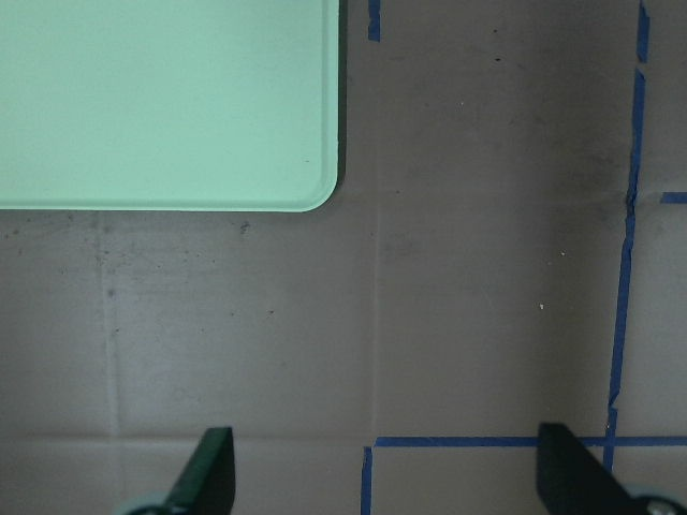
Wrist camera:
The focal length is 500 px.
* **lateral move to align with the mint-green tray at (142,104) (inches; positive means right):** -7.5
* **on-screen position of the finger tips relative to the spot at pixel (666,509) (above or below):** above
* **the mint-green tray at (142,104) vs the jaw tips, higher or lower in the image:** higher
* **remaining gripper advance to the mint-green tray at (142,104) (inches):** 11.4
